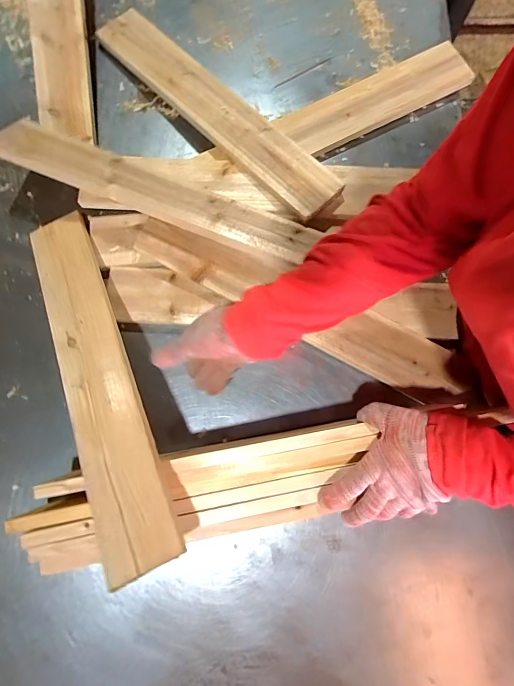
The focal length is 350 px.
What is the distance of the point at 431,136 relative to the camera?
56.2 cm

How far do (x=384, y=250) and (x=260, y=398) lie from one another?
25.7 cm

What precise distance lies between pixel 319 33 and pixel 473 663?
95.2 cm

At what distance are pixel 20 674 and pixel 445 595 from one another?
0.529m

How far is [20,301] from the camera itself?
1.682 feet

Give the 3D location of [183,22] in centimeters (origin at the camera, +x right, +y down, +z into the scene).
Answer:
(-12.5, -54.4, 60.0)

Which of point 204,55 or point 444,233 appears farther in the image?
point 204,55

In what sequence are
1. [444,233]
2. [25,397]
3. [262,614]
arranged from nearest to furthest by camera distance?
[444,233]
[262,614]
[25,397]

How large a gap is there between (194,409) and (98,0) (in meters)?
0.724

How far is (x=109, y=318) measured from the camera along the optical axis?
443mm

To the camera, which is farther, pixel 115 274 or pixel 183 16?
pixel 183 16

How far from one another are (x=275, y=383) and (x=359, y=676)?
1.205 feet

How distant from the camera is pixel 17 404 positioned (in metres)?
0.481

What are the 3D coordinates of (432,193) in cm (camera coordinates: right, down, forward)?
(14.1, -12.0, 28.4)

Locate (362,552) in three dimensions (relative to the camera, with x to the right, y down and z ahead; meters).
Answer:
(0.135, 0.269, 0.452)

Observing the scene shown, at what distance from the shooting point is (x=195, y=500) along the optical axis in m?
0.391

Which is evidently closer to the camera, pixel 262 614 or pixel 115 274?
pixel 262 614

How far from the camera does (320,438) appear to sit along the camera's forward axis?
39.2 centimetres

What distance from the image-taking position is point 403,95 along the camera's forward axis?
555mm

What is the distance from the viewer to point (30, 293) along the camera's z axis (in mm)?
517

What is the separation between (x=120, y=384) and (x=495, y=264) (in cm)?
37.3

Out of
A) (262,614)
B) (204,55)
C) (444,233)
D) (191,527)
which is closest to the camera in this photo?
(444,233)

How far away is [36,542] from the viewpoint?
0.381 m
